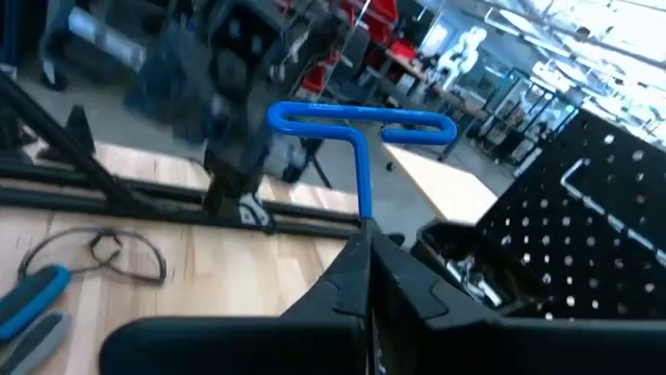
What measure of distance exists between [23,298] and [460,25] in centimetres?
528.1

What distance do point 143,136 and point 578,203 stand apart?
206.8 cm

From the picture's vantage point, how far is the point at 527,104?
4.349 m

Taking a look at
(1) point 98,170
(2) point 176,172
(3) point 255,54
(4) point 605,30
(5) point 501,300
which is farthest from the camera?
(4) point 605,30

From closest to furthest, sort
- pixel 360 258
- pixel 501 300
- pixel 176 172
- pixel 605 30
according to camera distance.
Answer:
pixel 360 258
pixel 501 300
pixel 176 172
pixel 605 30

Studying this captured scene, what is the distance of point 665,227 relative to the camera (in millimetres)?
261

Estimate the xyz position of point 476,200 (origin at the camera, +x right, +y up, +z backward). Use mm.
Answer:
(656, -52, -1548)

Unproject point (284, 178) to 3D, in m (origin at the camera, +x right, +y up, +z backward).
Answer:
(-0.042, 0.009, -0.282)

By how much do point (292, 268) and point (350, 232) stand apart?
18.3cm

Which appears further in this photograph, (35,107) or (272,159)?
(35,107)

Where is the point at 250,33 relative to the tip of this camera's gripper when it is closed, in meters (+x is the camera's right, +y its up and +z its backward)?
(-0.071, 0.131, -0.133)

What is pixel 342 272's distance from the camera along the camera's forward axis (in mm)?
77

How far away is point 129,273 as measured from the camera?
424 mm

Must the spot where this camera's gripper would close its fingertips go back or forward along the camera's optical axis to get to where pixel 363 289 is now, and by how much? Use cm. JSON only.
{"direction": "back", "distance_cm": 4.0}

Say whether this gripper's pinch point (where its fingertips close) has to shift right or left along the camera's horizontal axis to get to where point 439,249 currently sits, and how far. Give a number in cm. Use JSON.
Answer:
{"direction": "right", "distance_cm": 9.9}

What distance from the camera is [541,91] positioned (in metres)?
4.268

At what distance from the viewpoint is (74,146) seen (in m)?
0.409

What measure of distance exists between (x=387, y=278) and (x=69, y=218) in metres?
0.512

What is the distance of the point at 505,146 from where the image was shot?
4522 mm

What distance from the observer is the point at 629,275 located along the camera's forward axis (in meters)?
0.272

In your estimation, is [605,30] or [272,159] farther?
[605,30]

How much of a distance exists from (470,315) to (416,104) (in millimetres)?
3903

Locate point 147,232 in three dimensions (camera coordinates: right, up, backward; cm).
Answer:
(-27.2, -6.3, -48.6)

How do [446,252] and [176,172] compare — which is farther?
[176,172]

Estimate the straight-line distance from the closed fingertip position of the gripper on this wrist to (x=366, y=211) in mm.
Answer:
21

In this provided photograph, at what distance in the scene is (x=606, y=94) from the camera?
13.395ft

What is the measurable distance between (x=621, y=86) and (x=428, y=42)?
7.744 ft
